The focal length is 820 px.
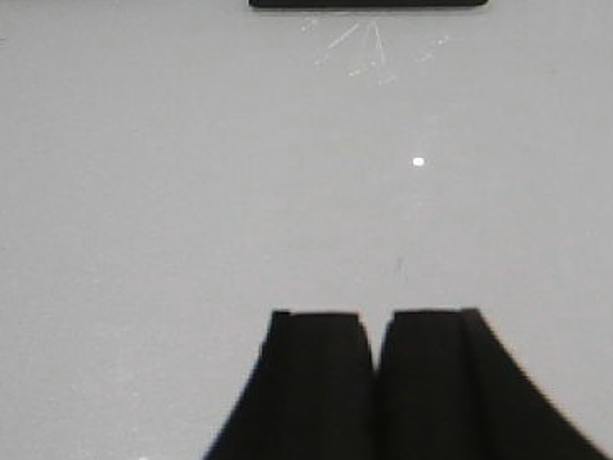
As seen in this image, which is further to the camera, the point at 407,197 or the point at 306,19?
the point at 306,19

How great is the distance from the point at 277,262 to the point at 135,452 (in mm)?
100

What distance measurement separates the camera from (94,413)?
0.305m

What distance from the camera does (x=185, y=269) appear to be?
0.359 metres

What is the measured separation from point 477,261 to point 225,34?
261 mm

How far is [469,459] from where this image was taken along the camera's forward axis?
8.9cm

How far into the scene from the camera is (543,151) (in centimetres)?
40.8

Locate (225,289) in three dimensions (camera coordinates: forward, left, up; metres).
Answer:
(0.348, 0.033, -0.024)

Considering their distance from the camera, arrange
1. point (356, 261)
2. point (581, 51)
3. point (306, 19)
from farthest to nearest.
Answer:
1. point (306, 19)
2. point (581, 51)
3. point (356, 261)

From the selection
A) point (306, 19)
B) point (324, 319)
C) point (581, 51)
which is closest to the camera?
point (324, 319)

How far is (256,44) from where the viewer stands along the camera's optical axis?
51.9 centimetres

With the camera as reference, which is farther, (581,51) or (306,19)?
(306,19)

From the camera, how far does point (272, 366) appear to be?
10.4cm

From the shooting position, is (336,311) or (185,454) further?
(336,311)

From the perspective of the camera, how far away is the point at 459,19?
20.85 inches

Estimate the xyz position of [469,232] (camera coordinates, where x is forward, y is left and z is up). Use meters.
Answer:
(0.365, -0.072, -0.001)

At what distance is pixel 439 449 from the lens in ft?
0.298

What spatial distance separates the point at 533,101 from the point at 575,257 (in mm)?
128

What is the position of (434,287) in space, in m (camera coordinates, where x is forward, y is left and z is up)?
(0.340, -0.052, -0.024)

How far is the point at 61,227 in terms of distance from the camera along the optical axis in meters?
0.387

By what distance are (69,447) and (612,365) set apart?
192mm

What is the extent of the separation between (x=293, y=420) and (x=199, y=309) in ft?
0.822

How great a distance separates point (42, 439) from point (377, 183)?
182 millimetres
